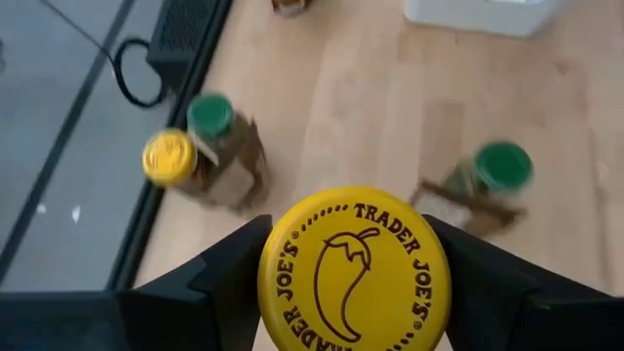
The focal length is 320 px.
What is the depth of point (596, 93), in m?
0.38
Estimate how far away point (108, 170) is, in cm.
137.5
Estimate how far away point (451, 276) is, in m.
0.08
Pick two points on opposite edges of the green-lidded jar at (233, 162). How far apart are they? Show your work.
Physical span ≈ 13.3 cm
Endpoints: (210, 93), (249, 208)
Span in the image = √((249 - 210)² + (208 - 93)²) = 121 px
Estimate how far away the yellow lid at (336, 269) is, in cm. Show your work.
Physical span ≈ 4.6 cm
Endpoints: (259, 269), (448, 269)
Span in the image = 448 - 259 = 189 px
Depth = focal length · physical span / span in the image = 320 · 4.6 / 189 = 7.8 cm
